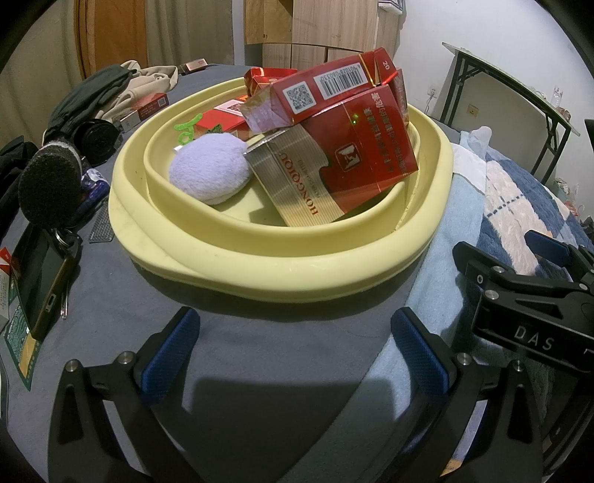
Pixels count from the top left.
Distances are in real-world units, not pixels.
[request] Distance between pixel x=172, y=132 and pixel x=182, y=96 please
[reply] roughly 20.7 cm
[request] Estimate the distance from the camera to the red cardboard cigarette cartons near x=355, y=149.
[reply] Close to 12.8 cm.
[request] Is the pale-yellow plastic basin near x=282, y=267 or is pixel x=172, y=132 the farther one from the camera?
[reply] I think pixel x=172, y=132.
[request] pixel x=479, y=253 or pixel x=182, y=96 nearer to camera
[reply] The closer one is pixel x=479, y=253.
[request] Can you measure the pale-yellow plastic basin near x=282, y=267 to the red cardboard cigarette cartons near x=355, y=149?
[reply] ~8.5 cm
